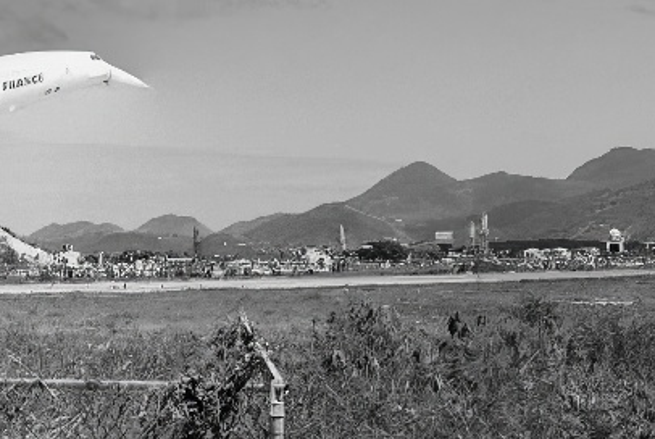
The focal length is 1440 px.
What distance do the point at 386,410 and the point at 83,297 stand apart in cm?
4465

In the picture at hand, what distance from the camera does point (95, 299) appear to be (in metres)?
60.8

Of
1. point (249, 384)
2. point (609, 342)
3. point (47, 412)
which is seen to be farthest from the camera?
point (609, 342)

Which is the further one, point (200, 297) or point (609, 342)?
point (200, 297)

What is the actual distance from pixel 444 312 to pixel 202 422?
147 feet

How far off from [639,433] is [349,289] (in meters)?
57.1

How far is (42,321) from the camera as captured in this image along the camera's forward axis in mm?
48013

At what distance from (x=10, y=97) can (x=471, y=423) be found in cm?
3501

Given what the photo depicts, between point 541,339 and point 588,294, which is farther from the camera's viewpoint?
point 588,294

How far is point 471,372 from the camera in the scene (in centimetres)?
2223

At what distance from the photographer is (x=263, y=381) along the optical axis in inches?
370

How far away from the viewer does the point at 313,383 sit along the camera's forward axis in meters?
21.3

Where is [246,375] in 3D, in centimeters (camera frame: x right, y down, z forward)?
(-53, 100, 928)

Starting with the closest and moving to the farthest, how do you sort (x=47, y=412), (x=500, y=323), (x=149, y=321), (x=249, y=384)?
(x=249, y=384), (x=47, y=412), (x=500, y=323), (x=149, y=321)

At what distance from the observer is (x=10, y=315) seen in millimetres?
49421

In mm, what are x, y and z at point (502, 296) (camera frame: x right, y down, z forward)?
(7801, 3430, 66306)

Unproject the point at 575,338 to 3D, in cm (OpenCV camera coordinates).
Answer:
(495, 238, 2990)

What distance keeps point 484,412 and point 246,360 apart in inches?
397

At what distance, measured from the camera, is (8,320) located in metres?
47.2

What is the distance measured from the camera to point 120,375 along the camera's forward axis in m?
24.3

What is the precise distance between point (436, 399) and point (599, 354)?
9941mm

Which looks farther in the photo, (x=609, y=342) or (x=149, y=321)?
(x=149, y=321)

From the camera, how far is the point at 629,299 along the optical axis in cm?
6521
